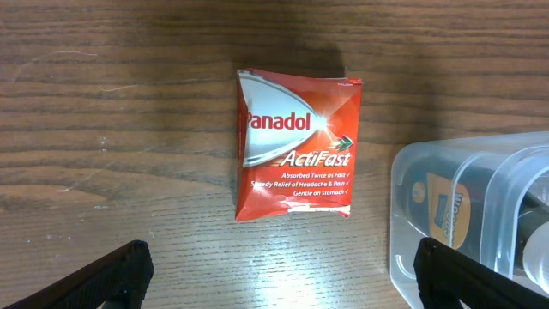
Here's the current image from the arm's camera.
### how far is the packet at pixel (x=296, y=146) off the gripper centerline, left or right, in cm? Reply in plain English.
1.2 centimetres to the right, approximately.

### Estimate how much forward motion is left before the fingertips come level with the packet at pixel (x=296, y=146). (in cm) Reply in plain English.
6.6 centimetres in the pointing direction.

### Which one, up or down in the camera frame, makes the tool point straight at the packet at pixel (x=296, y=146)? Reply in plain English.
Camera frame says up.

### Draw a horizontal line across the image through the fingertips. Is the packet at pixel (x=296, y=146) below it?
No.

